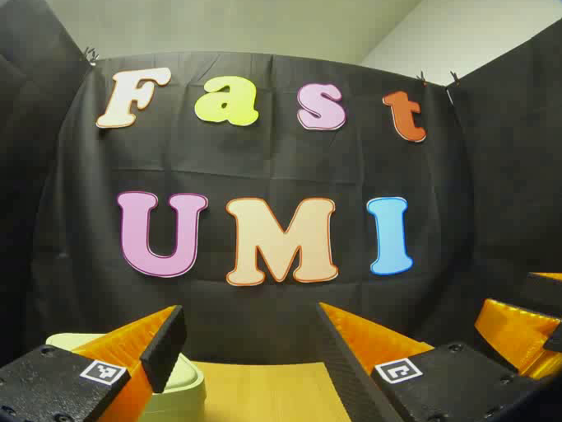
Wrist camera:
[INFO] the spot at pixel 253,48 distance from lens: 186.7 cm
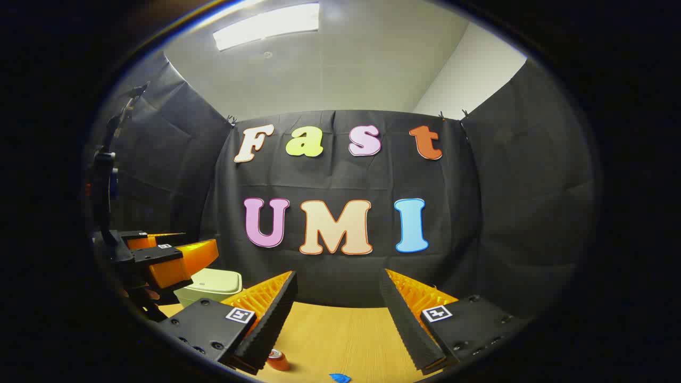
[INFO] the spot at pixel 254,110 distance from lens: 205.5 cm
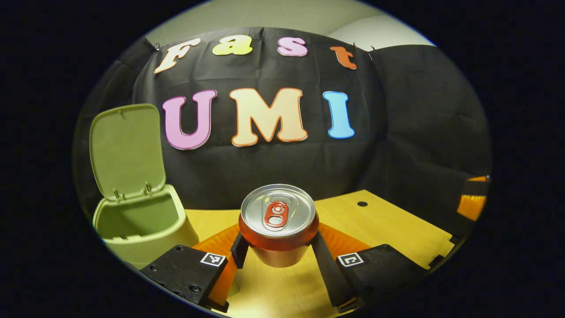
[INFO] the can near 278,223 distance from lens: 9.3 cm
